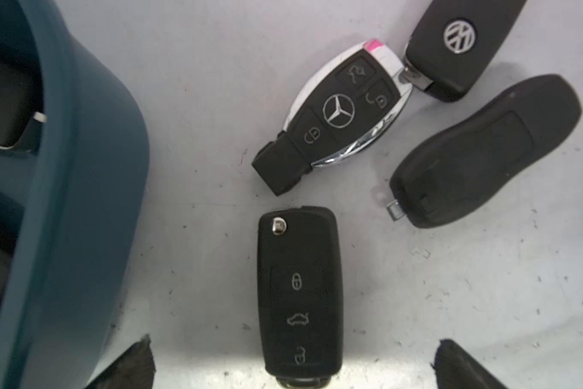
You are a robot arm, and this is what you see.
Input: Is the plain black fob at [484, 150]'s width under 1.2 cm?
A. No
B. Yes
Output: A. No
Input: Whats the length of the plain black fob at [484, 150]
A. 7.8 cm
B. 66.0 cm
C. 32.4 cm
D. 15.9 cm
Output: A. 7.8 cm
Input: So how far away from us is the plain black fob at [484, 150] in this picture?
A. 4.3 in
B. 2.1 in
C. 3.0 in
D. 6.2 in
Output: A. 4.3 in
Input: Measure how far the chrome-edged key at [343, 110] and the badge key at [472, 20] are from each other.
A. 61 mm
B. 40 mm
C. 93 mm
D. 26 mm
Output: A. 61 mm
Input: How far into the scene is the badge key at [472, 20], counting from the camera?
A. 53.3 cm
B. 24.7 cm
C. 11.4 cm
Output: C. 11.4 cm
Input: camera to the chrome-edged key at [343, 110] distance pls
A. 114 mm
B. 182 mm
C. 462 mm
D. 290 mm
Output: A. 114 mm
